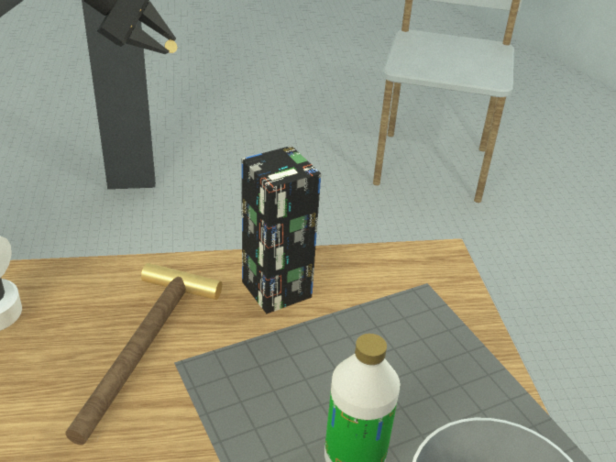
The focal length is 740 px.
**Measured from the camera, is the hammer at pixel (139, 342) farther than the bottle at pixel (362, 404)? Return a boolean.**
True

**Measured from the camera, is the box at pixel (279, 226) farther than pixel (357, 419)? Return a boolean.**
True

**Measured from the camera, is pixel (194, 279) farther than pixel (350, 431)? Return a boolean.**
True

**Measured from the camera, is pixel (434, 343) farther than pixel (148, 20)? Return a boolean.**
False

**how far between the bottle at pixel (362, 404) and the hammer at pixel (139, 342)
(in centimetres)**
32.2cm.

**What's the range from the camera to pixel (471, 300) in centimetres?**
103.8cm.

